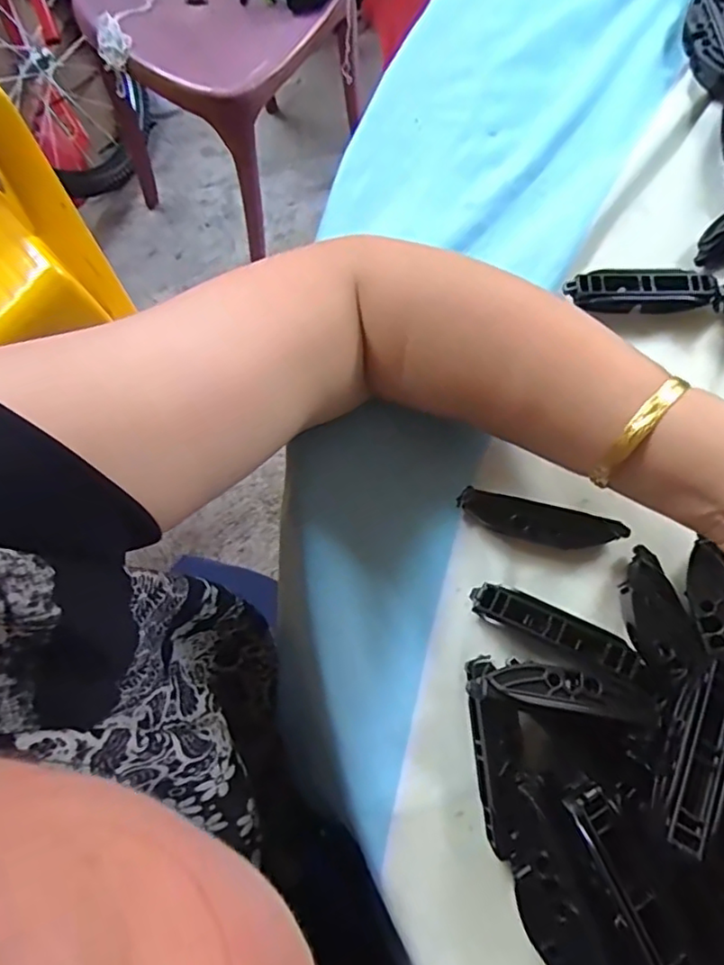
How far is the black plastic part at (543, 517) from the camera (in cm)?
30.0
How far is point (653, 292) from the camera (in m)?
0.332
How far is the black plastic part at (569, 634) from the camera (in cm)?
28.3
